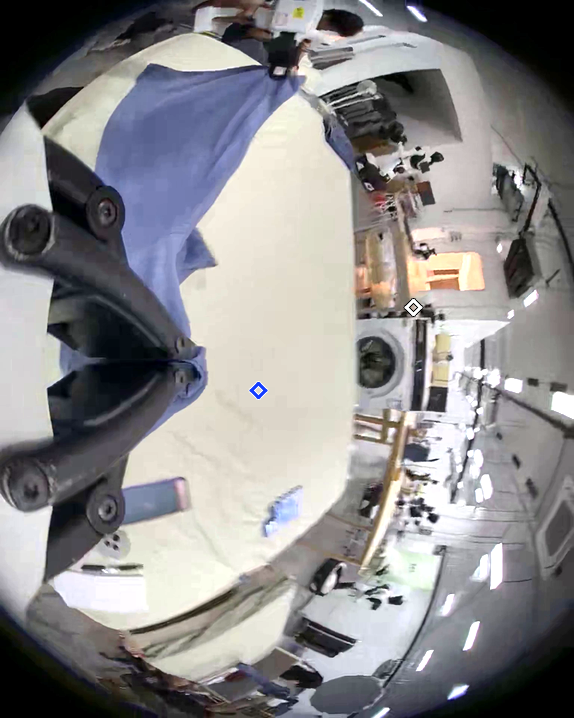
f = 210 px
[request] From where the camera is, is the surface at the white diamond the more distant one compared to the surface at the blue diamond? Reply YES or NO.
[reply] YES
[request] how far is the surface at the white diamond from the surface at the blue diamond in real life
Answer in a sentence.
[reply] The actual distance between the surface at the blue diamond and the surface at the white diamond is close to 1328 mm.
